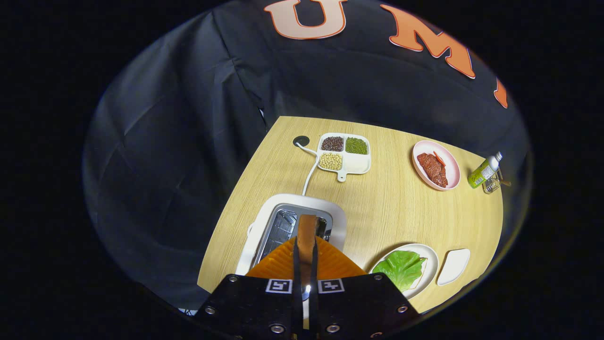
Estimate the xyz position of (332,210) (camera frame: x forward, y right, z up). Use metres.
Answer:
(0.205, 0.036, -0.054)

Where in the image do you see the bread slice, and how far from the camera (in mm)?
(306, 236), 124 mm

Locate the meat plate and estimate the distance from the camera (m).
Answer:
[436,165], 0.371 m

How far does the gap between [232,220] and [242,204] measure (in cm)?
6.2

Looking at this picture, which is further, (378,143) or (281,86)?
(281,86)

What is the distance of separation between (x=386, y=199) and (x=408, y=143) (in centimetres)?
30.3

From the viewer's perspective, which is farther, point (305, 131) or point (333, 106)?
point (333, 106)

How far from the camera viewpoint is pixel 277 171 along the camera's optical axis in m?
0.471

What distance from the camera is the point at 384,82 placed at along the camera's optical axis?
1.458ft

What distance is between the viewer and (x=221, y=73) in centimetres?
49.6

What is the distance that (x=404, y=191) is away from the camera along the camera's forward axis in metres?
0.383

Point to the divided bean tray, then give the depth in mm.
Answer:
(344,153), 462 mm

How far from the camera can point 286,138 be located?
1.851 ft

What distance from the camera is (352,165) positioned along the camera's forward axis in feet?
1.427

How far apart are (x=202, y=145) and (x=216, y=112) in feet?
0.661

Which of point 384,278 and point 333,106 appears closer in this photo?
point 384,278

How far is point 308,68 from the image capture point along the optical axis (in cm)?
52.8

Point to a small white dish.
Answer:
(454, 267)

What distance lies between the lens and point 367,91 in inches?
20.66

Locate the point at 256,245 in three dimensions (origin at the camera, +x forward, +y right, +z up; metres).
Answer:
(0.186, -0.069, -0.110)

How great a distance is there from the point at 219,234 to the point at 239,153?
0.649 m
